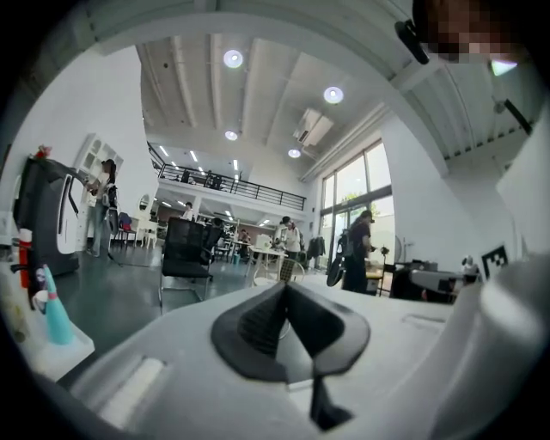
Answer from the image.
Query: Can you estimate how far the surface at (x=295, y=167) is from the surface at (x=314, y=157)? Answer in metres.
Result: 1.45 m
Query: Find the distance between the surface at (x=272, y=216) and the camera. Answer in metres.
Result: 6.69 m
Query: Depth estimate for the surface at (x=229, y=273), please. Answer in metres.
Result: 2.60 m
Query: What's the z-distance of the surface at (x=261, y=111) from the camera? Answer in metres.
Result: 4.27 m
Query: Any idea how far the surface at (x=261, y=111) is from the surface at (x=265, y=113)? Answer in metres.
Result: 0.15 m
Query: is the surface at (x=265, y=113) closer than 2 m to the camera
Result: no
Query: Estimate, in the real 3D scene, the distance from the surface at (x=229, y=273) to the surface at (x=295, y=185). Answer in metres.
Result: 5.27 m
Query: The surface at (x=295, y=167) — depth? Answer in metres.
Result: 6.63 m
